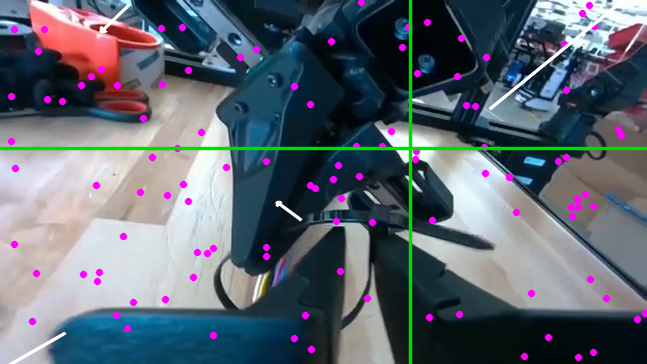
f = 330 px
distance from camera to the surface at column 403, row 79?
135 mm.
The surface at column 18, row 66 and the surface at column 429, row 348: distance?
395 mm.
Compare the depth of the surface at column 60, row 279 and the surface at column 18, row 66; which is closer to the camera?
The surface at column 60, row 279.
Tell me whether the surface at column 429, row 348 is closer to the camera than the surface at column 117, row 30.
Yes.
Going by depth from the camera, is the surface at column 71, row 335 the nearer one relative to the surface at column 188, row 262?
Yes.
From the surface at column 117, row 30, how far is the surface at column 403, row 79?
433 mm.
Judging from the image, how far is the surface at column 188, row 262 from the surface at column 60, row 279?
64 mm.
